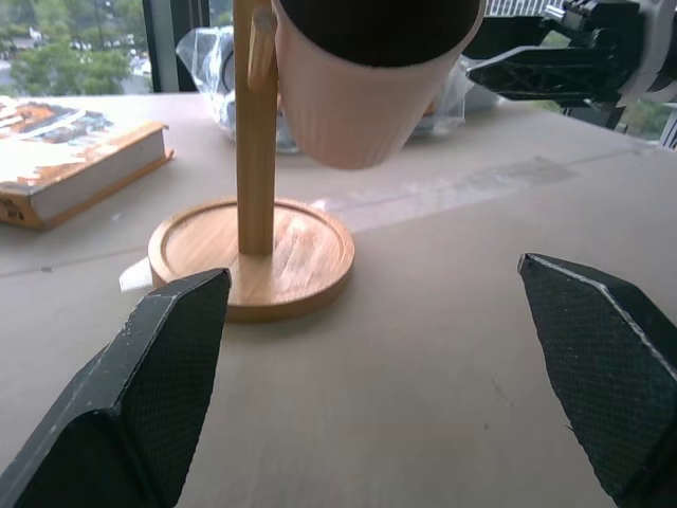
(1) the camera and point column 269, row 168 more than 50 cm apart? True or false?
Solution: false
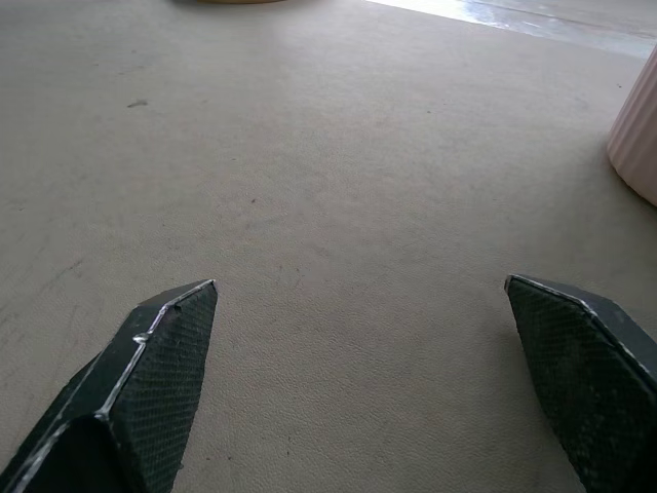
(2) the camera and point column 183, row 160 more than 30 cm apart? True or false?
Solution: false
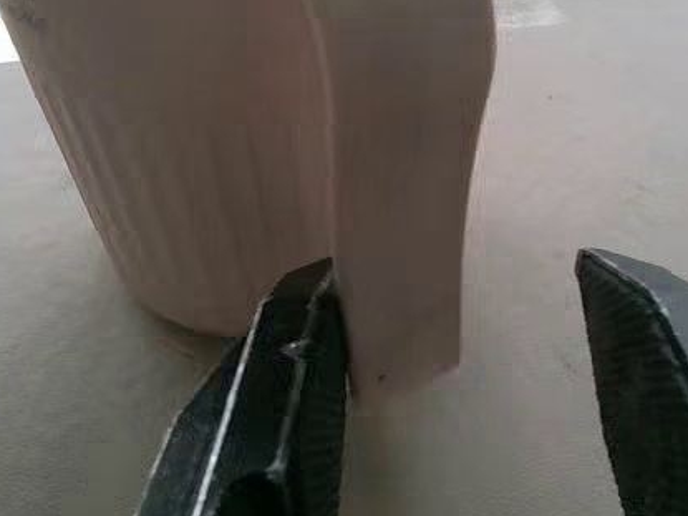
(3) the camera and point column 353, row 83 more than 4 cm apart? True or false?
Solution: true
